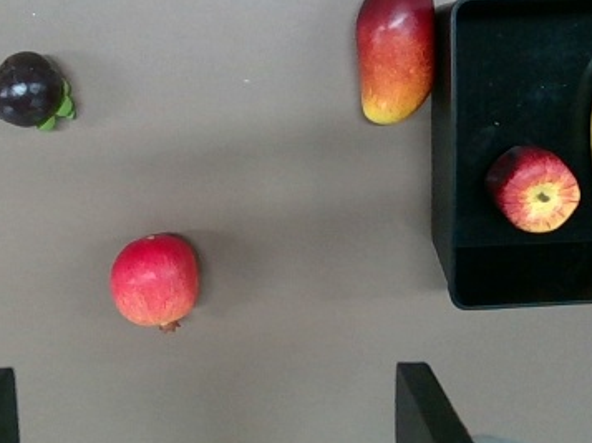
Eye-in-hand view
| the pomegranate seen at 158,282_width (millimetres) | 76 |
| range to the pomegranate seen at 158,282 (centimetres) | 53.7 |
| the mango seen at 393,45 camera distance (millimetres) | 492 |
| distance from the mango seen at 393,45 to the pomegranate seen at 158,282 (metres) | 0.272 |
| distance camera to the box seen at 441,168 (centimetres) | 52.1 |
